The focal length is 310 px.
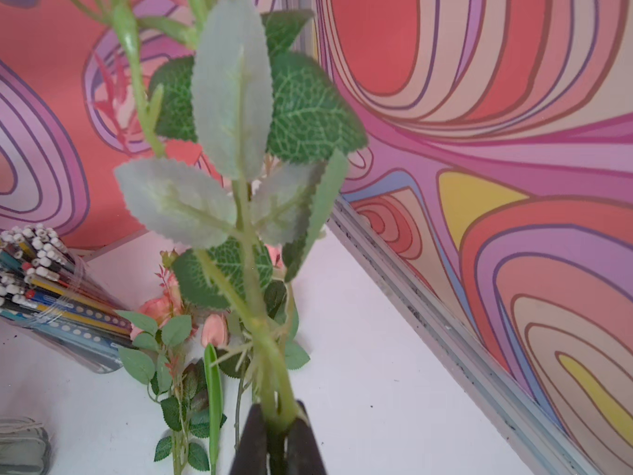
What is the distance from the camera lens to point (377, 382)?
37.8cm

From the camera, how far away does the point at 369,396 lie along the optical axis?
369 mm

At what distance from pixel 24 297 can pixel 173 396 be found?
0.176 m

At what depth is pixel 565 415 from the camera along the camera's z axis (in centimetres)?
36.1

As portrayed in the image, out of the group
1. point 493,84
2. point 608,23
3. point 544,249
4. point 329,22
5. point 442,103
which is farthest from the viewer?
point 329,22

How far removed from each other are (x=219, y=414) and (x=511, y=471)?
0.305 metres

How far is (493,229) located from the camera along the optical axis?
338 millimetres

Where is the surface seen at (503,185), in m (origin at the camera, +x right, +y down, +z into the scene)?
(0.169, -0.044, 0.309)

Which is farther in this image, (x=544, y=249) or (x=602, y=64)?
(x=544, y=249)

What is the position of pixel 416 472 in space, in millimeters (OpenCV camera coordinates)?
(99, 221, 329)

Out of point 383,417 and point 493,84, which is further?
point 383,417

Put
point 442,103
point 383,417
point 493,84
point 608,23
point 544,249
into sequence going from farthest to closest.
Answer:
point 383,417
point 442,103
point 544,249
point 493,84
point 608,23

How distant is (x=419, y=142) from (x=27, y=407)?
0.572 meters

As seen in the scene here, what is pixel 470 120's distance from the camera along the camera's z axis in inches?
12.26

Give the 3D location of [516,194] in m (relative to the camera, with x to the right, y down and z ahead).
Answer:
(0.175, -0.035, 0.302)

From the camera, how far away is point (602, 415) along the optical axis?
320mm

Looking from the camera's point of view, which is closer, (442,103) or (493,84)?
(493,84)

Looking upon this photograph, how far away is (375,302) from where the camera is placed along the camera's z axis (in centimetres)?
43.8

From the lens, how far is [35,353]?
1.297 ft

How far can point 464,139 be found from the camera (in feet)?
1.068

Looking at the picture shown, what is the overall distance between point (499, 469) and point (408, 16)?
43.0 cm

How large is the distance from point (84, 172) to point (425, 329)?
53.6 cm

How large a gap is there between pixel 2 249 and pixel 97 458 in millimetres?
238
